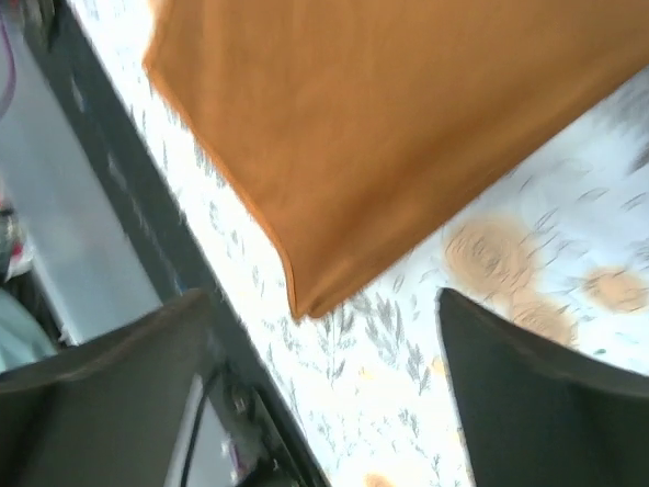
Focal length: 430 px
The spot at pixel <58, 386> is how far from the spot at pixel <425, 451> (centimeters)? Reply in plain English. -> The Euclidean distance from the spot at pixel <425, 451> to the spot at pixel <58, 386> measures 27.0 centimetres.
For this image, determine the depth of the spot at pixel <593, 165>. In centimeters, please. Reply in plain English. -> The picture puts the spot at pixel <593, 165> at a depth of 17.1 centimetres.
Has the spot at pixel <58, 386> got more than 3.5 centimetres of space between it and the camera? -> Yes
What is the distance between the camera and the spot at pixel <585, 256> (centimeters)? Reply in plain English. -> Seen from the camera, the spot at pixel <585, 256> lies at a depth of 18.4 centimetres.
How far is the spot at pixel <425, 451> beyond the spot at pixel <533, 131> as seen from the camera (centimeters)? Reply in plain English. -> The spot at pixel <425, 451> is farther from the camera than the spot at pixel <533, 131> by 10.6 centimetres.
